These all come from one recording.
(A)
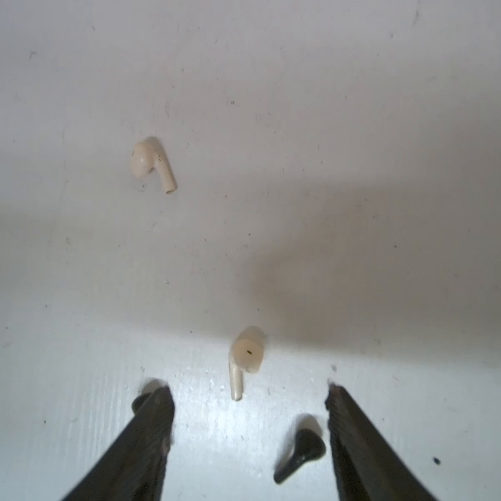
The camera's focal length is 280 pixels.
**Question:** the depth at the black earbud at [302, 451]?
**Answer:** 0.146 m

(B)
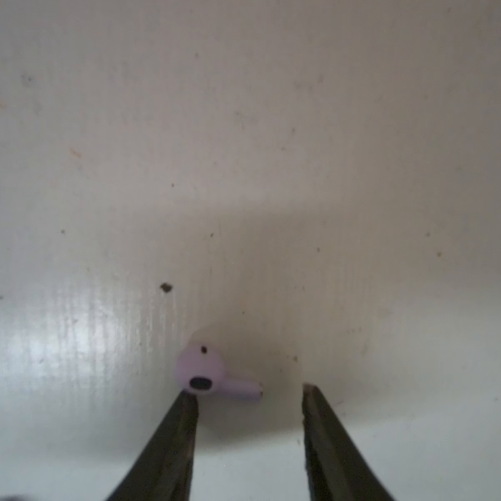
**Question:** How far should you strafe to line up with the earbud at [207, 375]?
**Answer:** 0.013 m left

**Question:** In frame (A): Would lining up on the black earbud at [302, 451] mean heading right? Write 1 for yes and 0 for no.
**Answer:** 1

